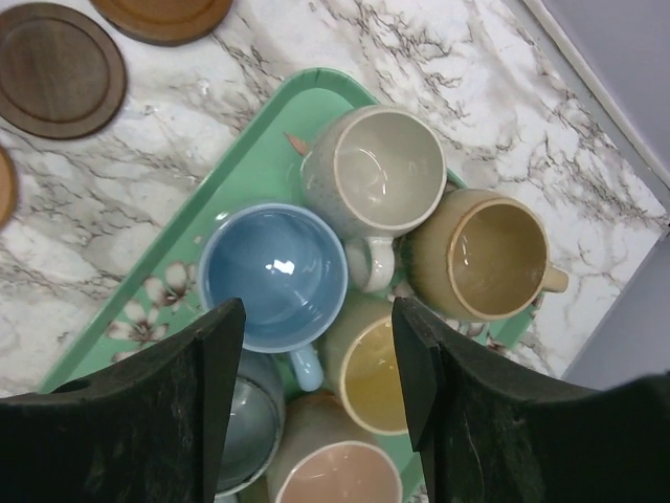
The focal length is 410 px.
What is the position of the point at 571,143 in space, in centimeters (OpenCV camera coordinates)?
(23.4, -11.0, 40.8)

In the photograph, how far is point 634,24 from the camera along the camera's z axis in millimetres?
354

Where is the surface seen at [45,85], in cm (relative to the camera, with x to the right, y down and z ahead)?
(-19.9, -11.4, 27.7)

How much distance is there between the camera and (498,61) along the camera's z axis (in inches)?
14.86

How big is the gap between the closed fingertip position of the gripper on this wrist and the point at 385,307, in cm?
13.5

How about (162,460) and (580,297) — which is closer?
(162,460)

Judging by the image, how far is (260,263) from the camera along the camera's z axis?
1.059 ft

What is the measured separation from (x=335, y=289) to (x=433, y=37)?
0.806ft

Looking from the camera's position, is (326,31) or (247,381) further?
(326,31)

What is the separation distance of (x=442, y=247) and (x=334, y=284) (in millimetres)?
77

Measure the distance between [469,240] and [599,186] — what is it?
0.178 metres

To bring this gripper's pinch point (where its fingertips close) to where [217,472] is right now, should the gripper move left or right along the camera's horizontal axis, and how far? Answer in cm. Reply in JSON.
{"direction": "left", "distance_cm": 2.6}

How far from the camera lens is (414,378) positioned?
113mm

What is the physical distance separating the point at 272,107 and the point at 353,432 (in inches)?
9.51

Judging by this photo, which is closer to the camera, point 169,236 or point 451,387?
point 451,387

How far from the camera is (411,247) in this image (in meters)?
0.307

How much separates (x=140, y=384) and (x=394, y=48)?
1.146 ft

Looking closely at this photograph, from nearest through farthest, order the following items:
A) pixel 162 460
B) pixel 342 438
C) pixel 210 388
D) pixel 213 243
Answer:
pixel 162 460
pixel 210 388
pixel 213 243
pixel 342 438

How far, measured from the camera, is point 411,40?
35.3 cm

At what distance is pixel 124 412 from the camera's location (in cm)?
6.2

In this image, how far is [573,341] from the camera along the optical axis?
0.429 meters

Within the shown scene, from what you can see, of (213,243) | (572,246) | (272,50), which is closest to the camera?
(213,243)

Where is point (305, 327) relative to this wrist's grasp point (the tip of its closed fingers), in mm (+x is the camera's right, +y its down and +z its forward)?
(-14, 31, 123)

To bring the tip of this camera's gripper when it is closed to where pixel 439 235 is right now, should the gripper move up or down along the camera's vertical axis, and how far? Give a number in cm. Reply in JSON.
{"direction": "up", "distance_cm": 3.1}

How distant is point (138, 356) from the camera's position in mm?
91

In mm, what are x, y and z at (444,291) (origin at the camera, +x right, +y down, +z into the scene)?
(74, 26, 284)

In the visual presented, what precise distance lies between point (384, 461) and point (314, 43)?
31.8 centimetres
